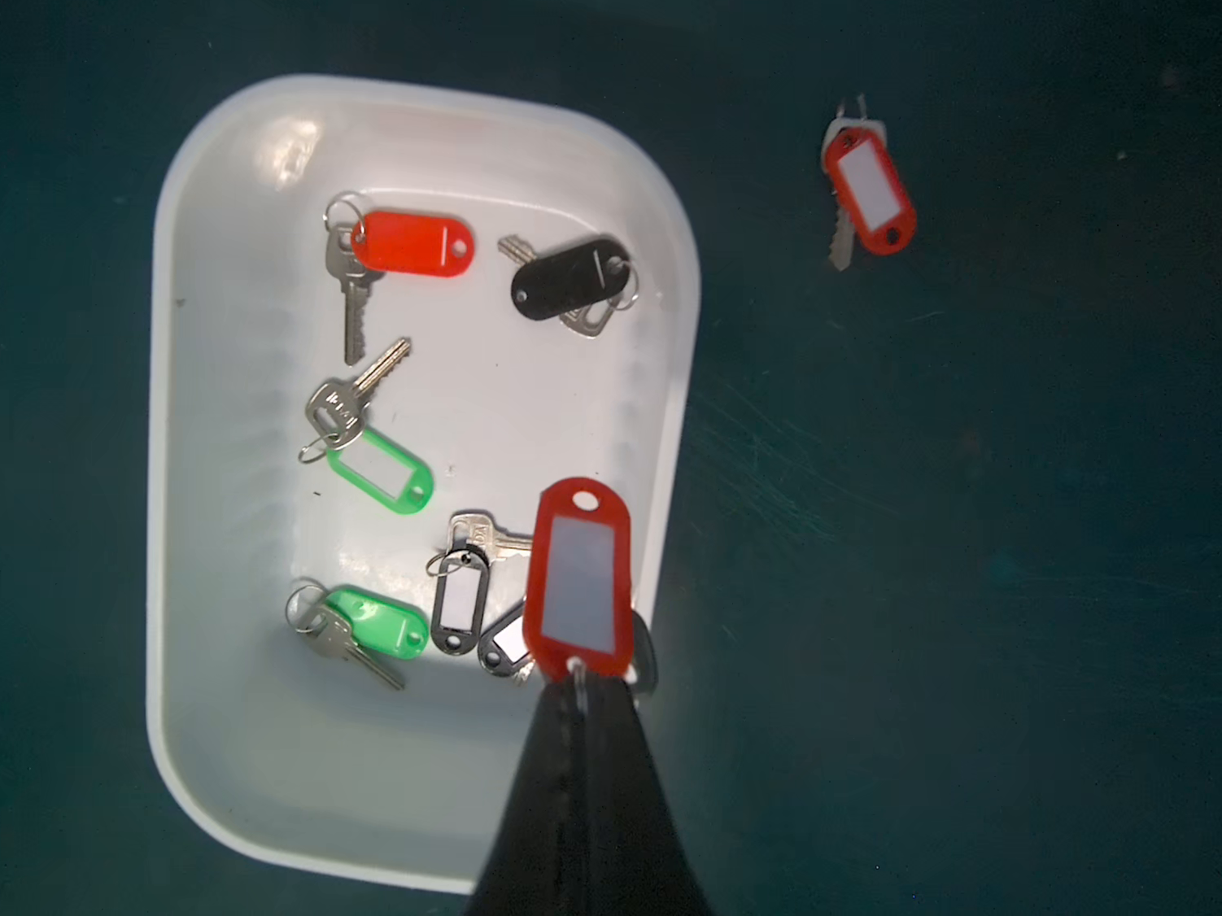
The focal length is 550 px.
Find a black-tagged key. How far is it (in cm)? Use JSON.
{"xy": [573, 277], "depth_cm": 21.4}
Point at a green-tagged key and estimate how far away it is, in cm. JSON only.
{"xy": [390, 626], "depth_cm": 24.1}
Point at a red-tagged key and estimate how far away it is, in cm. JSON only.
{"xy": [579, 565], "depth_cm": 10.6}
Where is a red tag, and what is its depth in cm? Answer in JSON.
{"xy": [856, 162], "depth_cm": 21.0}
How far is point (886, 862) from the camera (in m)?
0.257
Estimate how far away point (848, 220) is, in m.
0.216
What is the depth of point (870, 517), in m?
0.234
